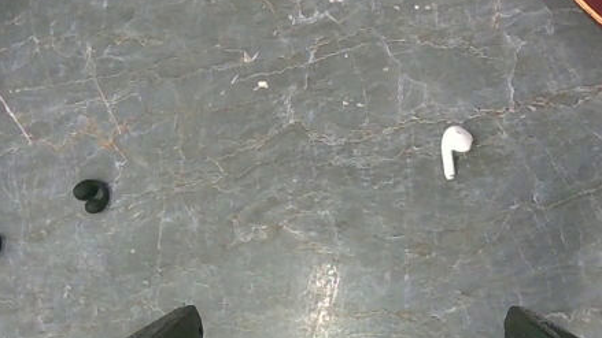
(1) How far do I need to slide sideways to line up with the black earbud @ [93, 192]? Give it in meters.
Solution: left: 0.196 metres
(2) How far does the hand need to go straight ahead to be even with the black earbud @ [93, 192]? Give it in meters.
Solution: 0.212 metres
